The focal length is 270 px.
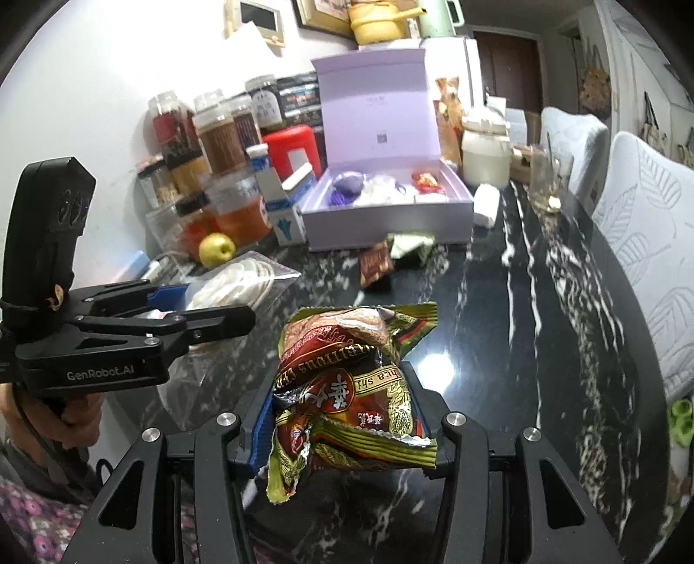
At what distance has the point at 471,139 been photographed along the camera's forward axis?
37.6 cm

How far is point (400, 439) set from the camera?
0.068m

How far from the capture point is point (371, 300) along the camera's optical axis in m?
0.269

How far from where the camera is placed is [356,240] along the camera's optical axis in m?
0.340

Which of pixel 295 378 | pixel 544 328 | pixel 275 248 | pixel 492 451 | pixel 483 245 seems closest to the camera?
pixel 492 451

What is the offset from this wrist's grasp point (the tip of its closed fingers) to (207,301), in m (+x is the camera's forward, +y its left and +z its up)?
(0.013, 0.079, 0.033)

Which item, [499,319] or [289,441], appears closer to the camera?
[289,441]

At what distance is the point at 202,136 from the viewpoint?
0.935 feet

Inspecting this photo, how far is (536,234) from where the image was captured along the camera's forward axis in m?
0.307

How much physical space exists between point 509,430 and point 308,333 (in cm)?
16.1

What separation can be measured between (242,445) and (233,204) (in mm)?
345

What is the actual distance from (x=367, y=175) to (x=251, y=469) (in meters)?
0.509

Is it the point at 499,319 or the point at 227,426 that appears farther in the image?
the point at 499,319

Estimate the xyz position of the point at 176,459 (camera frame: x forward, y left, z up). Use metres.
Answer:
(0.059, 0.050, -0.050)

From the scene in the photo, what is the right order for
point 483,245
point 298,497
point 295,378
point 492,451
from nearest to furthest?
point 492,451 < point 295,378 < point 298,497 < point 483,245

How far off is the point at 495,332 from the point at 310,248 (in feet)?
0.831

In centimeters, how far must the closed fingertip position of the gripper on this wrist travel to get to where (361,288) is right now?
16.2

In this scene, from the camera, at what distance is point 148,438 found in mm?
58

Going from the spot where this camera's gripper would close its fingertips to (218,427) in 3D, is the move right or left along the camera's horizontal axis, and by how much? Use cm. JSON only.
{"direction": "left", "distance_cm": 3.9}

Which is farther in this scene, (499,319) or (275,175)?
(275,175)

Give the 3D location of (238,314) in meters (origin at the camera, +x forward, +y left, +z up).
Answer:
(0.141, 0.057, -0.010)

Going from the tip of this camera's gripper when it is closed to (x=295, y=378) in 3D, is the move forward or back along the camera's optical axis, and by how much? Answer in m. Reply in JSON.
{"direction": "back", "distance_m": 0.038}

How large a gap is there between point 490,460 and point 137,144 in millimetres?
584

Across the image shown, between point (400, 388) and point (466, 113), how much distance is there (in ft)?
1.725

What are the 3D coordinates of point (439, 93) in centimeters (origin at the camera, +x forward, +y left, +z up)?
(43.3, -21.6, 44.5)

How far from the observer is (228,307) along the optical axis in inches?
5.45

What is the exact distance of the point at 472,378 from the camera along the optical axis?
183 mm
